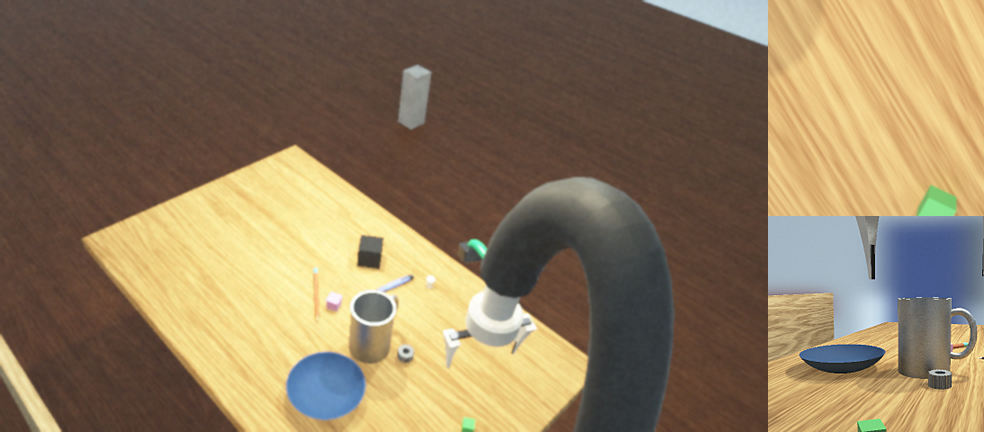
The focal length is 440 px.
How far does the camera sit from the block seen at (936,210)? Reply in plain English. Answer: Somewhere near 0.270 metres.
What distance is pixel (881,188) from the camera at? Reply in plain English. Answer: Around 0.294 metres.
How distant is the block seen at (936,210) from pixel (899,126)? Reply in plain English. Answer: Estimated: 0.057 metres.
Would pixel (948,211) be more than 0.2 metres from the camera in this shot? (yes/no) Answer: Yes
